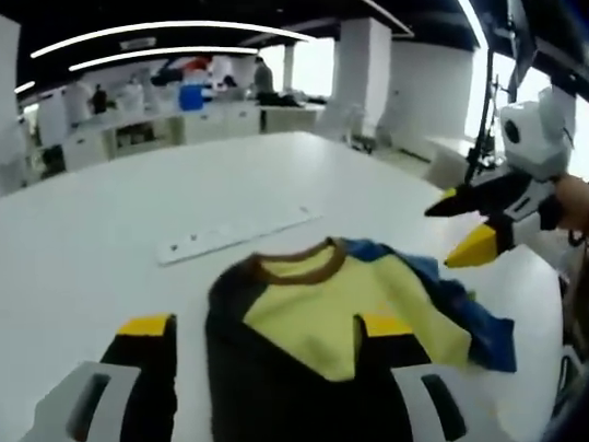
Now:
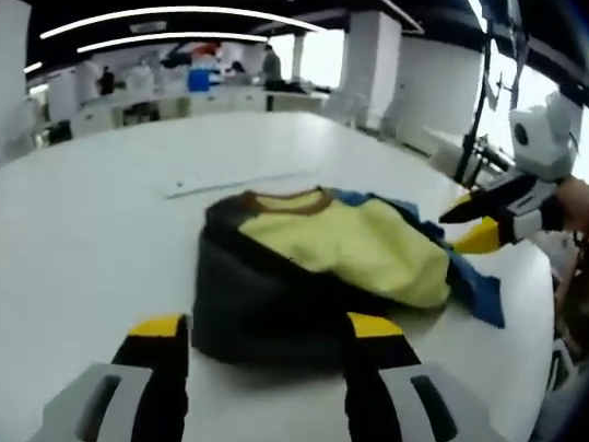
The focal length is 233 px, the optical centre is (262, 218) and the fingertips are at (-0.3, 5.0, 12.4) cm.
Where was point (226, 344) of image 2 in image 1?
out of view
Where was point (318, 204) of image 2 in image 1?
[330, 264]
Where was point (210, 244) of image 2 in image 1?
[216, 343]
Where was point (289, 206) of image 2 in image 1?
[298, 271]
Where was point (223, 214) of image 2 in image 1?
[227, 298]
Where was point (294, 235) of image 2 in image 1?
[307, 318]
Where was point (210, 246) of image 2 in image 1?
[216, 346]
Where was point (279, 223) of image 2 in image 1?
[289, 300]
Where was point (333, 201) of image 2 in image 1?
[347, 258]
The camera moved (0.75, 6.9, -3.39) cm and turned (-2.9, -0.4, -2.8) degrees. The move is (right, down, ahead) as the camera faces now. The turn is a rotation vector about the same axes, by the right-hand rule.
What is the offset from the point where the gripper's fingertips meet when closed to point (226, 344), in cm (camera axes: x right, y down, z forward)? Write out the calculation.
In image 1: out of view, so can't triangulate
Estimated depth ~ 13.1 cm
Right of the camera ~ -2.3 cm
Down from the camera ~ 8.0 cm
From the fingertips = (right, down, depth) - fingertips = (-2.3, 8.0, 13.1) - (-0.3, 5.0, 12.4) = (-2.0, 3.0, 0.7) cm
Between the fingers? no
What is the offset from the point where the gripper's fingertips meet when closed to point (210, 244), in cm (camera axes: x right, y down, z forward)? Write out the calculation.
In image 1: (216, 343)
Lens distortion: too large to triangulate
Estimated depth ~ 20.5 cm
Right of the camera = (x - centre x) * depth / focal length = (210 - 262) * 20.5 / 233 = -4.6 cm
Down from the camera = (y - centre y) * depth / focal length = (244 - 218) * 20.5 / 233 = 2.3 cm
From the fingertips = (right, down, depth) - fingertips = (-4.6, 2.3, 20.5) - (-0.3, 5.0, 12.4) = (-4.3, -2.7, 8.1) cm
Between the fingers? no
